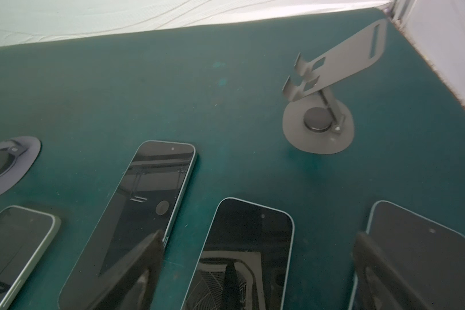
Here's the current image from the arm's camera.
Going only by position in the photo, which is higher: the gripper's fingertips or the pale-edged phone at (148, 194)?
the pale-edged phone at (148, 194)
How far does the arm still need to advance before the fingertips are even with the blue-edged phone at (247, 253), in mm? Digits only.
41
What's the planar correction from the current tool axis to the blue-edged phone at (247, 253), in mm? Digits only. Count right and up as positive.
-7, -68
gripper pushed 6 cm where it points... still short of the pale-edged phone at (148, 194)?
yes
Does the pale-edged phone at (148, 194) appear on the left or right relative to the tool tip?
left
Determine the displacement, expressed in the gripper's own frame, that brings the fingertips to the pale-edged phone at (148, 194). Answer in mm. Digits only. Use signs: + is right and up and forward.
-112, -54, 90
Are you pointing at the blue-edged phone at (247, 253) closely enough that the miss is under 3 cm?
no
